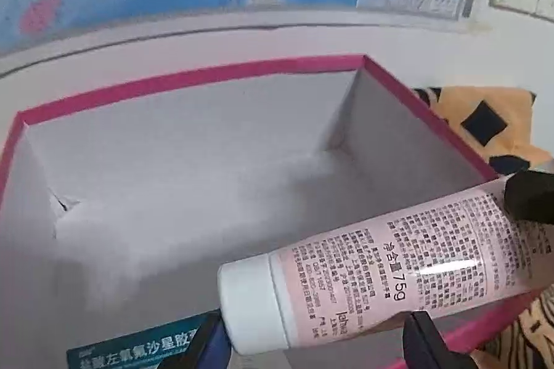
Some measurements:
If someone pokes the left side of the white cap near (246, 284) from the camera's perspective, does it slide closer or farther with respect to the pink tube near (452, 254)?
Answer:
closer
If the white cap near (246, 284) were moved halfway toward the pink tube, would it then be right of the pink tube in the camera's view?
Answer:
no
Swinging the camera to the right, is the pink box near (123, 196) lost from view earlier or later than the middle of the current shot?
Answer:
earlier
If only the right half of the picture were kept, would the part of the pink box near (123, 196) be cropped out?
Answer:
yes
